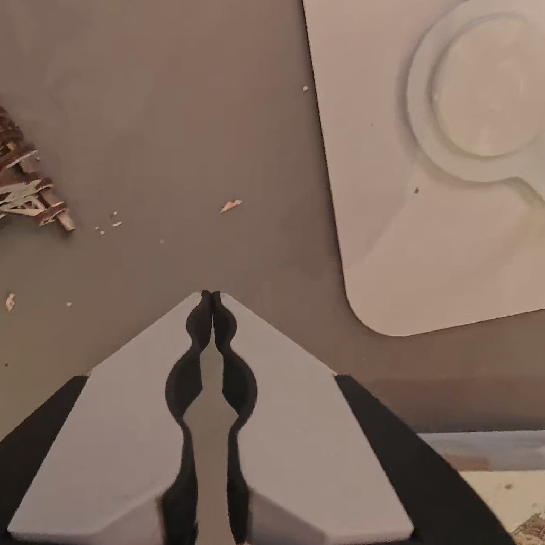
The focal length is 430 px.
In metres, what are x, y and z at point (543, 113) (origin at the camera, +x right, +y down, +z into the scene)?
(0.128, -0.074, 0.244)

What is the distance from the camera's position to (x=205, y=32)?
22.6 cm

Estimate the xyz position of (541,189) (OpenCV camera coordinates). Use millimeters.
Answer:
(133, -38, 248)

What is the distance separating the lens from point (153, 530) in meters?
0.061

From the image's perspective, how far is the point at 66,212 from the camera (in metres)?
0.205

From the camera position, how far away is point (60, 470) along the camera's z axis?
64mm

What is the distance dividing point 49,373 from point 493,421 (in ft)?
0.821

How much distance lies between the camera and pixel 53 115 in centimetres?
21.1

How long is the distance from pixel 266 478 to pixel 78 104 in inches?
8.25

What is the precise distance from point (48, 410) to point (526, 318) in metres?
0.255

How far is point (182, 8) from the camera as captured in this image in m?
0.224

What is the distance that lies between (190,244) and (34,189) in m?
0.078

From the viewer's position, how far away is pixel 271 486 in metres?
0.067

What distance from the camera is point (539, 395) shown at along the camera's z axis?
0.848 ft

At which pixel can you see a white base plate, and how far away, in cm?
[476,92], 23.9 cm
